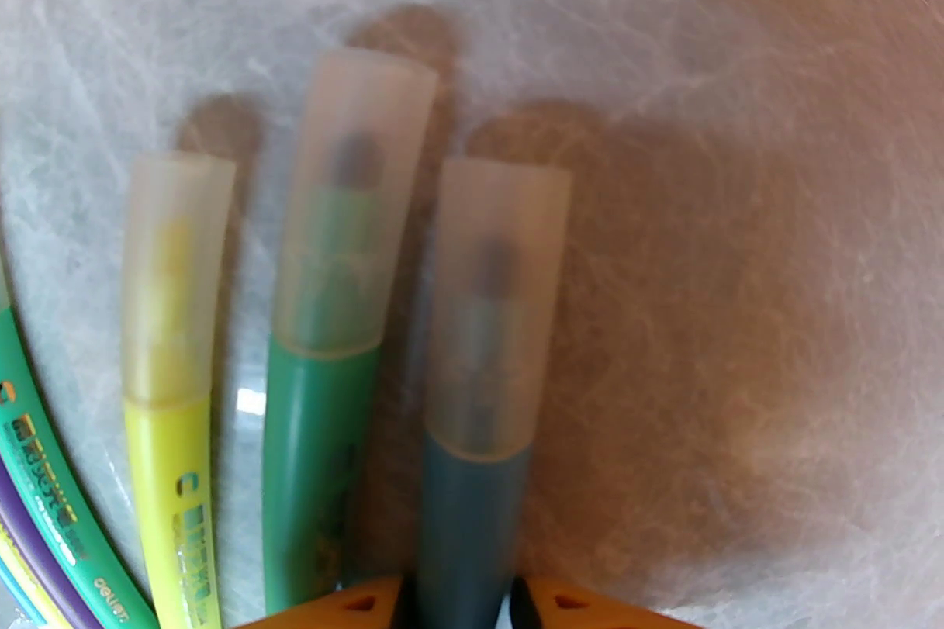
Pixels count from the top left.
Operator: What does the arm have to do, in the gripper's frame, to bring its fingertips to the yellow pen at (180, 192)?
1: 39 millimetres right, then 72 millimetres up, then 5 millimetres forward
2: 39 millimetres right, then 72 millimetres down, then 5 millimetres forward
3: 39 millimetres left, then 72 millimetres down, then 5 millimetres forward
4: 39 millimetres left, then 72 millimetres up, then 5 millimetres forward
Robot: 4
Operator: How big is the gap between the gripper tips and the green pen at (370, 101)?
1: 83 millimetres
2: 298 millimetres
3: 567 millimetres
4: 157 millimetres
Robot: 1
